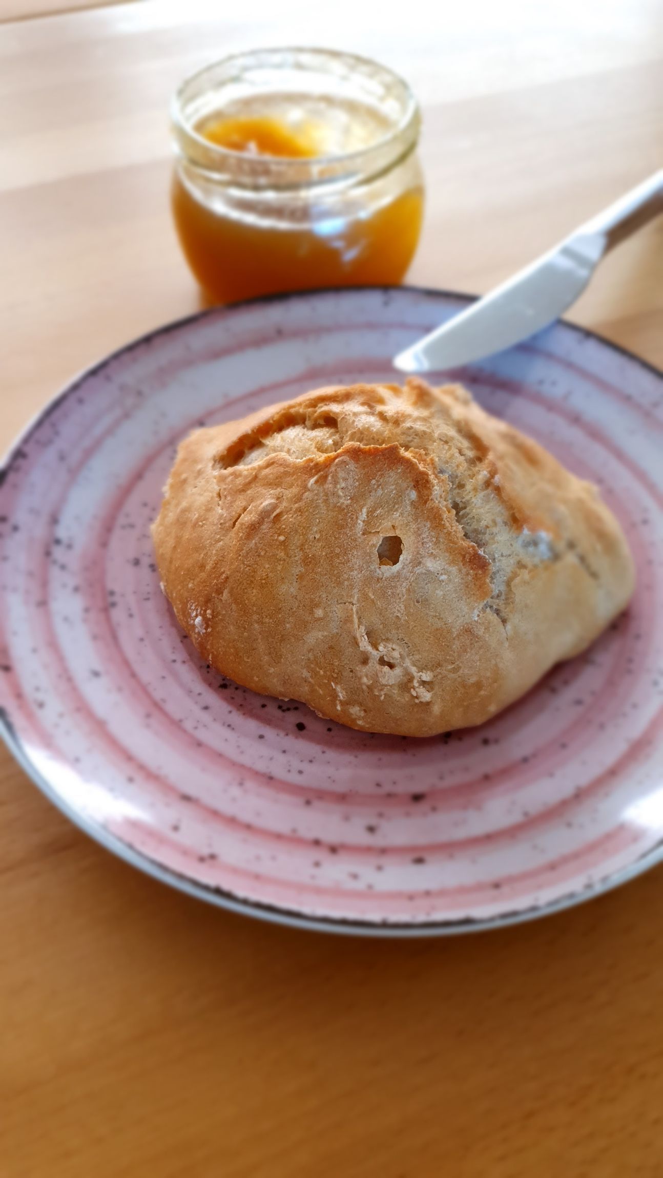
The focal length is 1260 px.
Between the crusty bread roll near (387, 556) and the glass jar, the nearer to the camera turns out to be the crusty bread roll.
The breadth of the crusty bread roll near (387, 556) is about 124 mm.
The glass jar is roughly 82 mm across.
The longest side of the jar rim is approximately 76 mm.
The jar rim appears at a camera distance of 383 mm.
